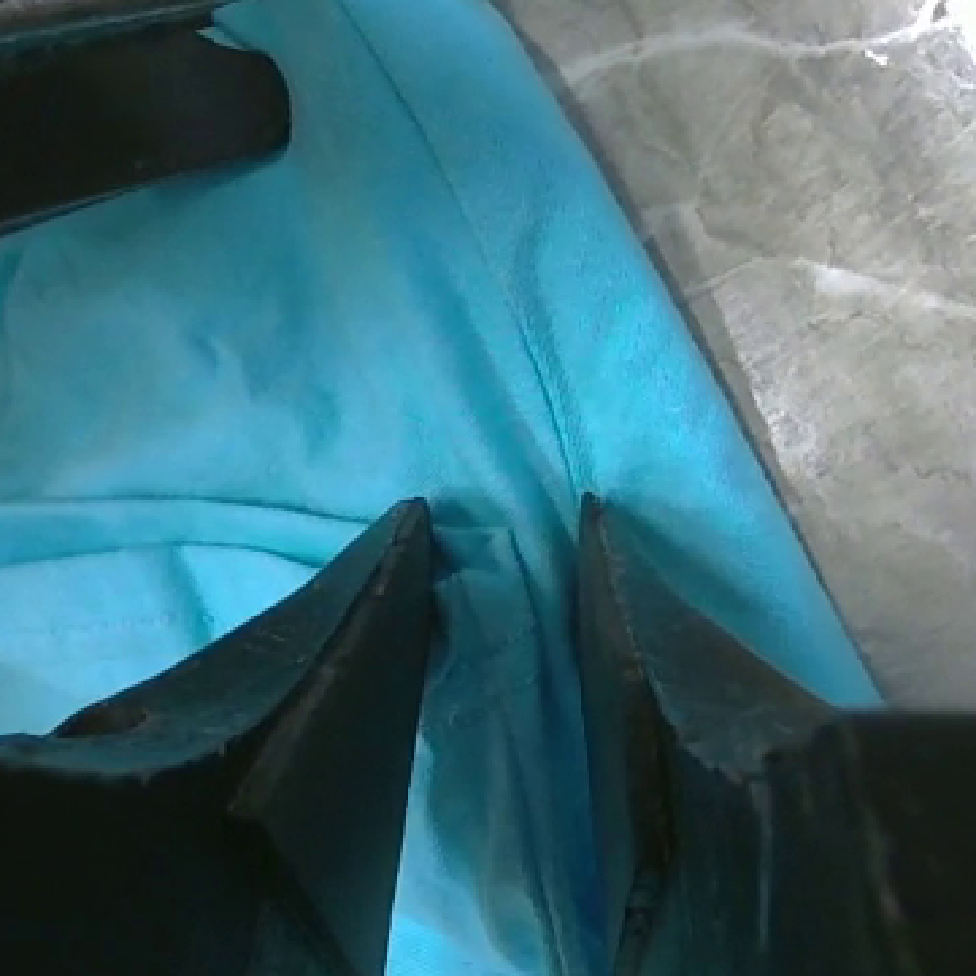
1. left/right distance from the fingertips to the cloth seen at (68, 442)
left: 8.3 cm
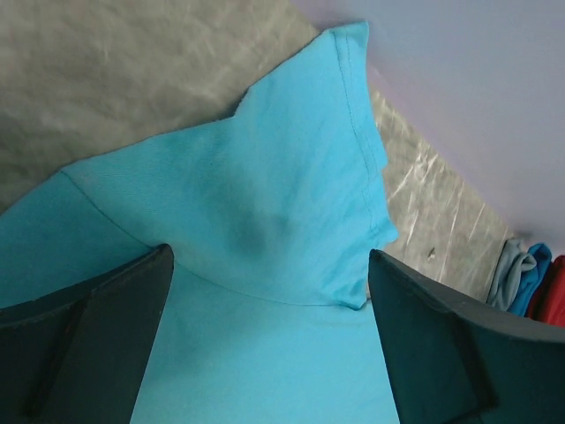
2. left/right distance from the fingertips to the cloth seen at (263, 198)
left: 0.4 cm
